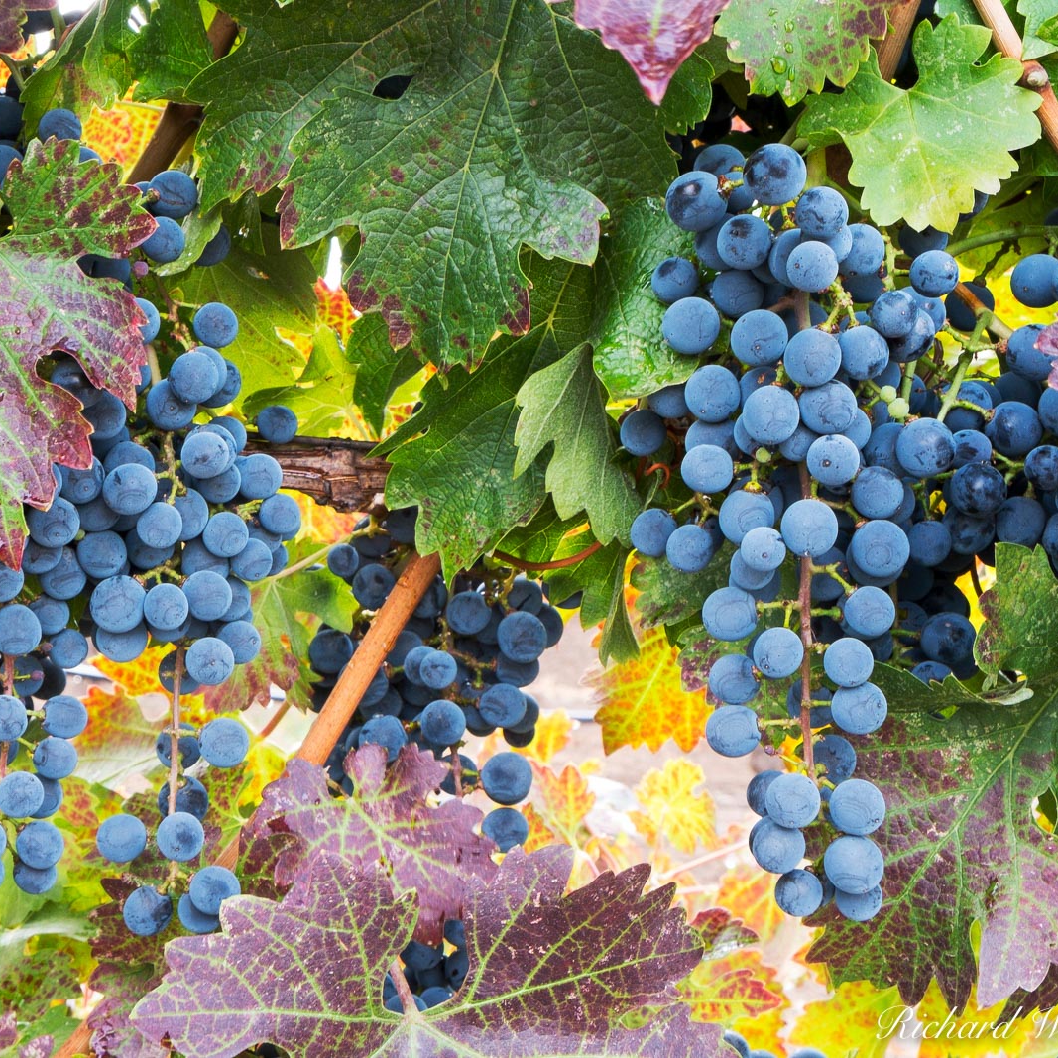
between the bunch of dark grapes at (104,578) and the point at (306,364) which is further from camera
The more distant is the point at (306,364).
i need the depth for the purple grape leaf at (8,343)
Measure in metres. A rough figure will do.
0.45m, roughly.
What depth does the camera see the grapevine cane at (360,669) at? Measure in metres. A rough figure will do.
The grapevine cane at (360,669) sits about 0.52m away.
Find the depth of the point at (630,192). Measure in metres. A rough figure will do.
Roughly 0.47m.
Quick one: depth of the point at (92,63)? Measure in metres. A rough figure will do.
Close to 0.49m.
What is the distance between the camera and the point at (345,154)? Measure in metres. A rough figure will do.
0.48m or so.
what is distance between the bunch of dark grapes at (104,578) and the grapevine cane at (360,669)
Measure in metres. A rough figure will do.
0.08m or so.
